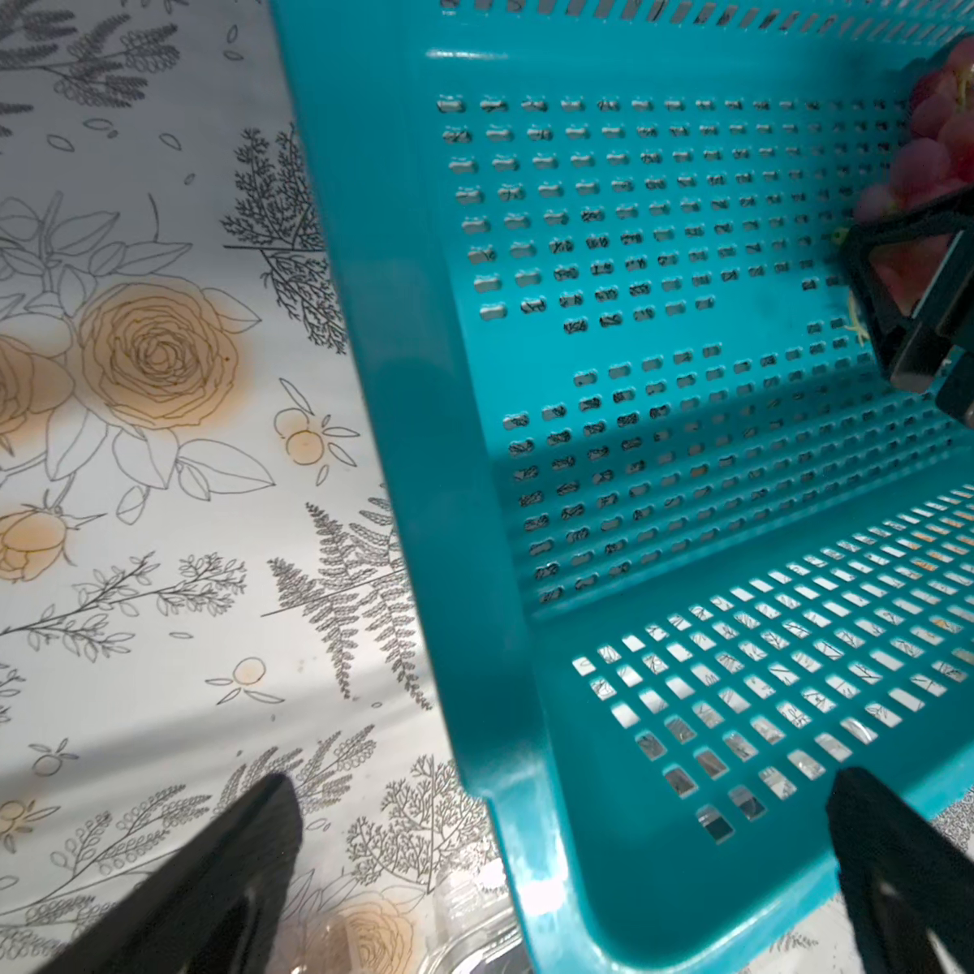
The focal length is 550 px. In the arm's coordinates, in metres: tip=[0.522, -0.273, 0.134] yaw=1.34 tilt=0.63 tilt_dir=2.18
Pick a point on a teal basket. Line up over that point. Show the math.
Teal basket: at (746, 583)
Going straight down, the gripper lands at: (535, 768)
Gap right in the image ≈ 0.122 m
Gap up in the image ≈ 0.011 m
Image right, in the arm's axes = (cos(yaw), sin(yaw)) = (cos(1.34), sin(1.34)) = (0.229, 0.973)
Image up, in the arm's axes = (-sin(yaw), cos(yaw)) = (-0.973, 0.229)
Move = gap right × image right + gap up × image up = 0.122 × (0.229, 0.973) + 0.011 × (-0.973, 0.229) = (0.017, 0.121) m
Target = tip + move = (0.522, -0.273) + (0.017, 0.121) = (0.539, -0.152) m
Distance to move = √(0.017² + 0.121²) = 0.122 m
Lined up to begin with (within 0.02 m)? 0.122 ≥ 0.02, so no
